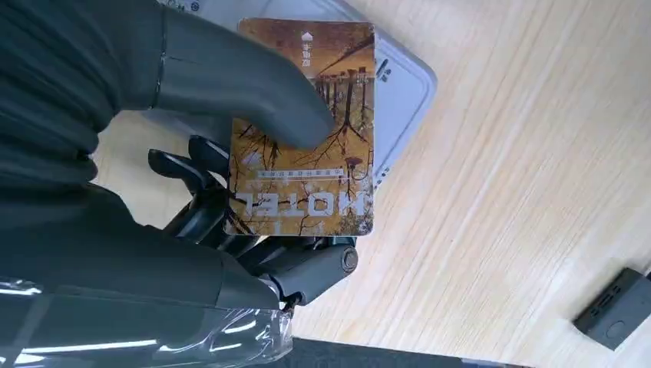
the camera and the brown HOTEL card at pixel column 315, row 162 more than 6cm apart? Answer yes or no.
=> yes
Relative to the camera, is the point at column 589, row 230 nearer than the point at column 302, row 227? Answer yes or no.
=> no
How far is the point at column 589, row 230 to the brown HOTEL card at pixel column 315, row 162? [cm] Digits only.
=> 26.8
distance camera the point at column 380, row 294
[cm] Digits only.
=> 23.9
delta depth the point at column 553, row 332 vs the point at column 507, row 98? [cm] Digits only.
=> 10.0
How much distance separates the camera from the point at column 577, row 310? [cm] Digits only.
=> 30.1
